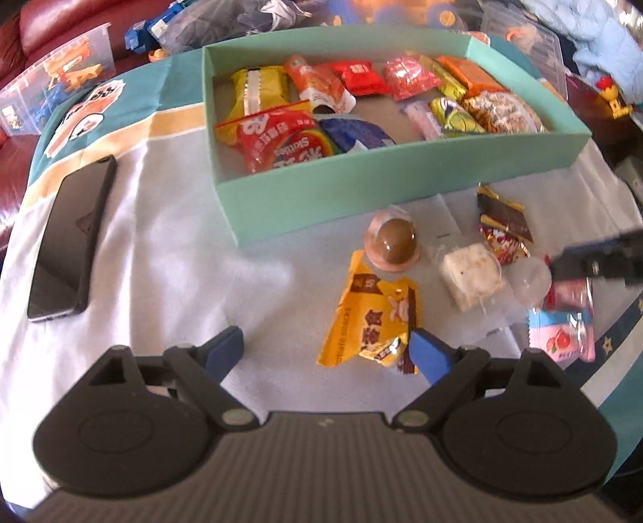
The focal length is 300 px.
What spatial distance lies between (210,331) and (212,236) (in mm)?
66

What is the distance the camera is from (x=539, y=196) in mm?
226

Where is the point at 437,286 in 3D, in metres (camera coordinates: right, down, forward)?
(0.073, 0.018, 0.182)

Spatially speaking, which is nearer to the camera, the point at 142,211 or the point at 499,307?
the point at 499,307

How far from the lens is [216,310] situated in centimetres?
16.8

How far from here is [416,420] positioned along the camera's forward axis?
0.193ft

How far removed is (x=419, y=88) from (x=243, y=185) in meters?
0.235

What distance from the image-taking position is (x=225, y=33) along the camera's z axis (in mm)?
429

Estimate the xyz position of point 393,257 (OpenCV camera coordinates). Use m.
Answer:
(0.044, -0.001, 0.184)

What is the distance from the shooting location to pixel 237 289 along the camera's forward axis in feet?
0.577

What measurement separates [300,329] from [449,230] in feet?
0.414

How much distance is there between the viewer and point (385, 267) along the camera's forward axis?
186mm

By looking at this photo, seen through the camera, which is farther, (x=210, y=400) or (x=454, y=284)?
(x=454, y=284)

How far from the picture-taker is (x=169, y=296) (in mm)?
171

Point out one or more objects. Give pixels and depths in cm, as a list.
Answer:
- yellow snack packet (371, 317): 15.1 cm
- table (160, 262): 18.3 cm
- black phone (68, 241): 18.1 cm
- teal box (321, 193): 17.4 cm

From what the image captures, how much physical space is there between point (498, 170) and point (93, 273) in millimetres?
336

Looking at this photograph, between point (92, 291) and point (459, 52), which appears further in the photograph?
point (459, 52)

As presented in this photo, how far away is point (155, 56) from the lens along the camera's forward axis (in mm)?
497
